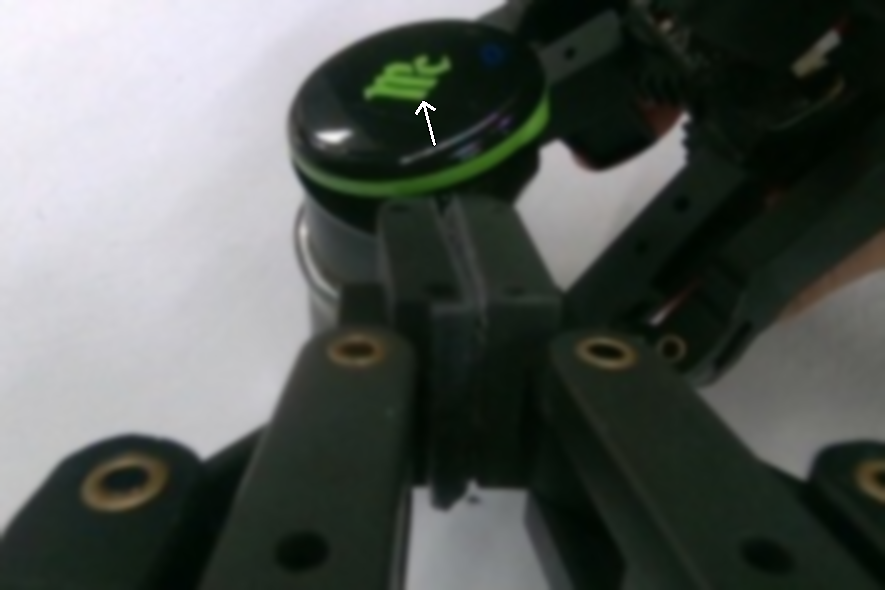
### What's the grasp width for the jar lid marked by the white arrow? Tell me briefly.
Just about 0.041 meters.

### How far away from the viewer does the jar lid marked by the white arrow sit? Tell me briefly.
0.110 meters, roughly.

